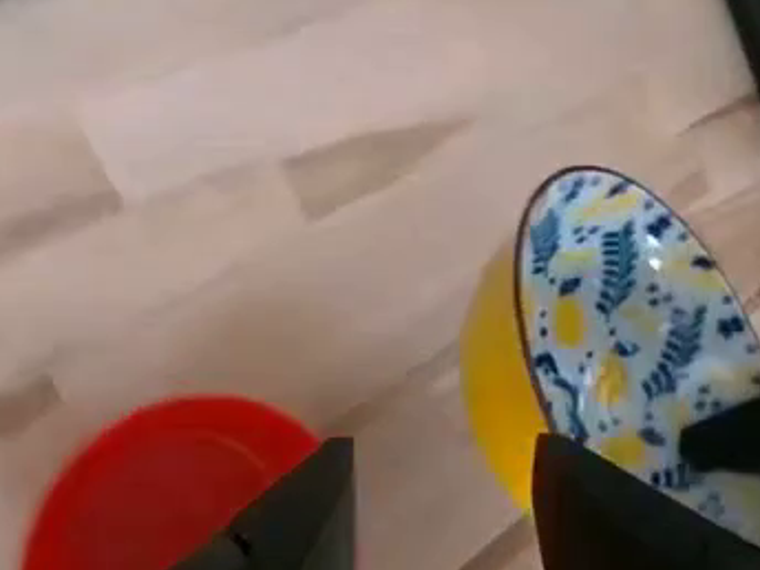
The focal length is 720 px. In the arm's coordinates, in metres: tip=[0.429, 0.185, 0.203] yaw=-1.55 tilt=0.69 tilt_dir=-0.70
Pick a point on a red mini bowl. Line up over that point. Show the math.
Red mini bowl: at (162, 504)
Going straight down, the gripper lands at: (168, 452)
Error right in the image ≈ -0.001 m
Error up in the image ≈ -0.021 m
Image right, in the arm's axes = (cos(yaw), sin(yaw)) = (cos(-1.55), sin(-1.55)) = (0.021, -1.000)
Image up, in the arm's axes = (-sin(yaw), cos(yaw)) = (1.000, 0.021)
Move = error right · image right + error up · image up = -0.001 · (0.021, -1.000) + (-0.021) · (1.000, 0.021) = (-0.021, 0.001) m
New position = tip + move = (0.429, 0.185) + (-0.021, 0.001) = (0.408, 0.186) m
Length of the move = √((-0.021)² + 0.001²) = 0.021 m
Already lined up (within 0.02 m)? 0.021 ≥ 0.02, so no
